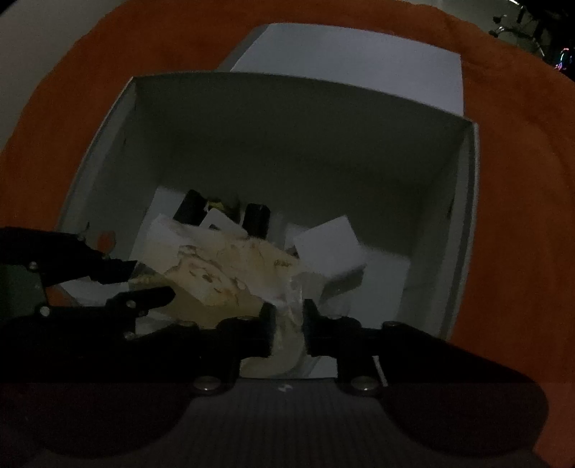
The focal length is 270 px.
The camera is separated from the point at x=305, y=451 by 4 cm.
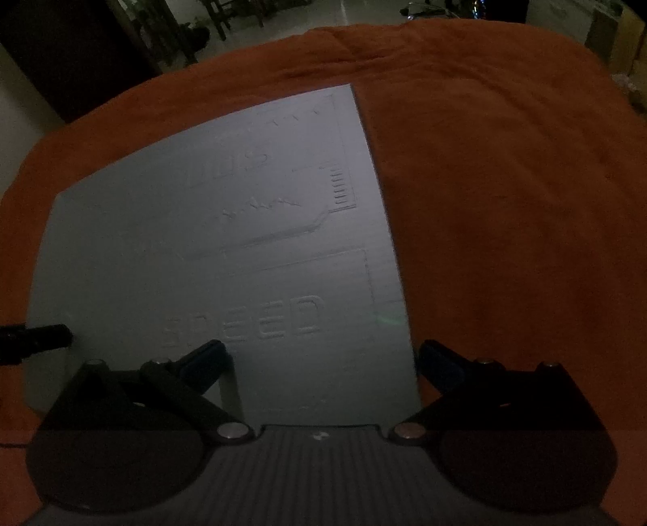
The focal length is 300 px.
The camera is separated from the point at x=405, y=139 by 37 cm.
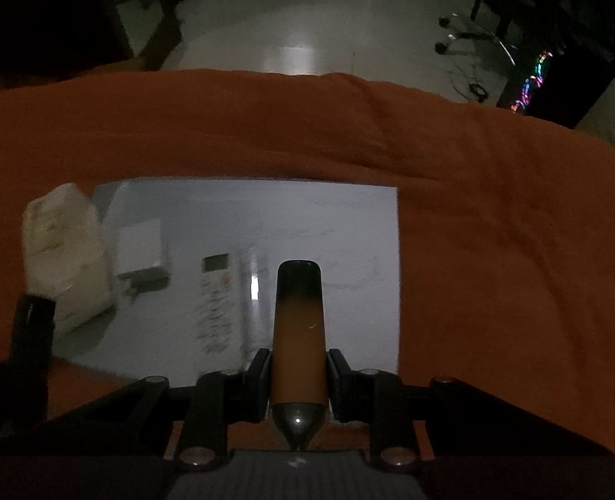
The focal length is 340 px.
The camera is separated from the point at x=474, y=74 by 126 cm.
